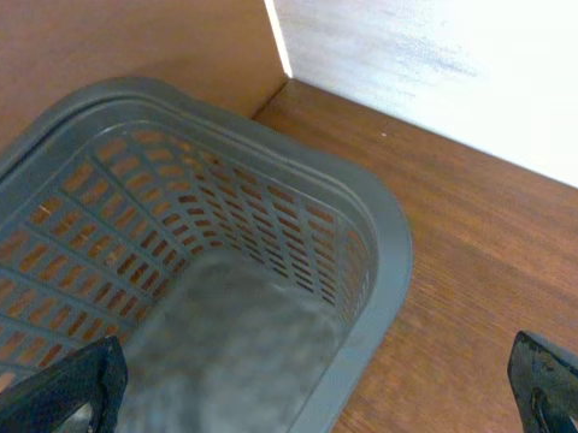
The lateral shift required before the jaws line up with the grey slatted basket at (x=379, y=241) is three centimetres to the right.
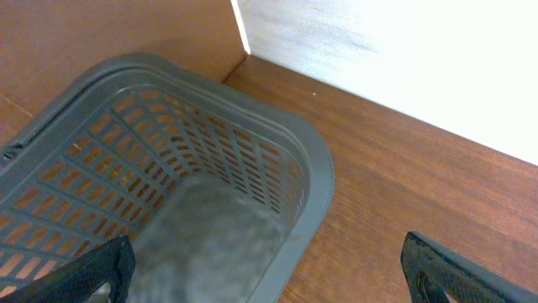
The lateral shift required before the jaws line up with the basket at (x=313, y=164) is three centimetres to the right.
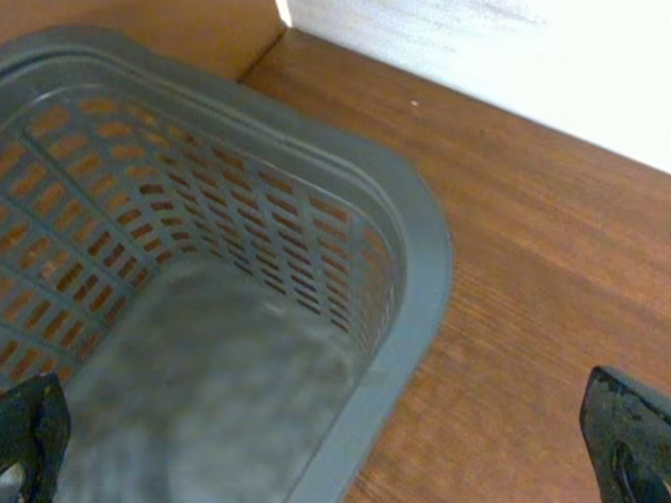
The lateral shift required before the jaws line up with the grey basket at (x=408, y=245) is three centimetres to the right.
